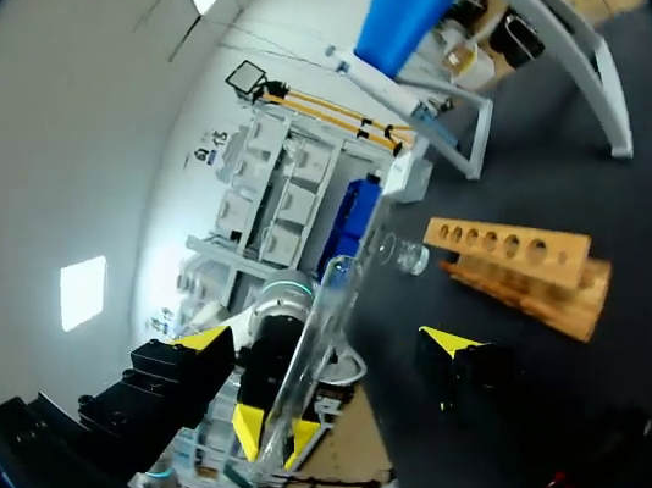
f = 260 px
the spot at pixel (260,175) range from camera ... 1.8 metres
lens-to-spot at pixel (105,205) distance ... 1.6 metres
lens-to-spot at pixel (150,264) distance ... 2.3 metres
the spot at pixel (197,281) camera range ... 1.9 metres
